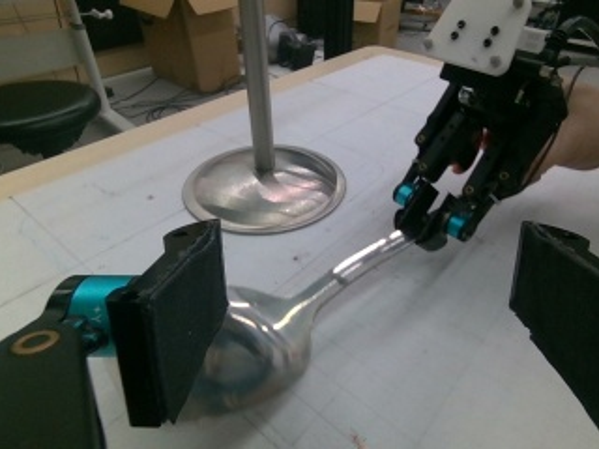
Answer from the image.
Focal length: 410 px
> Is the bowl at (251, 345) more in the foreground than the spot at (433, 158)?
yep
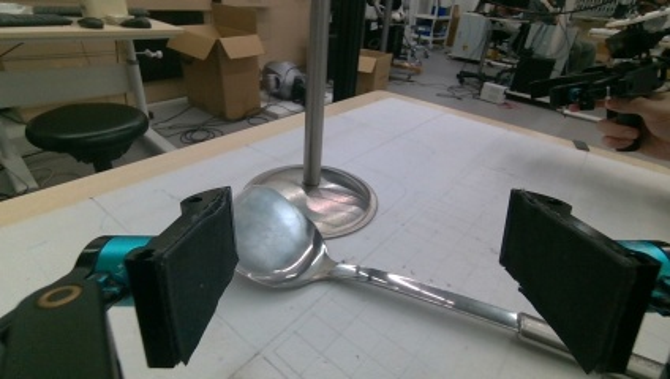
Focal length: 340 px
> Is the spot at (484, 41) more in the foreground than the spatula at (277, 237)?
nope
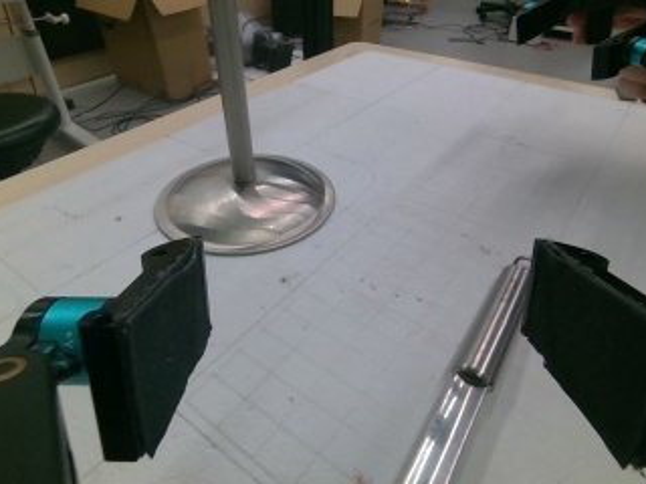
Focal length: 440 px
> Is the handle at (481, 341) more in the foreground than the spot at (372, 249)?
yep
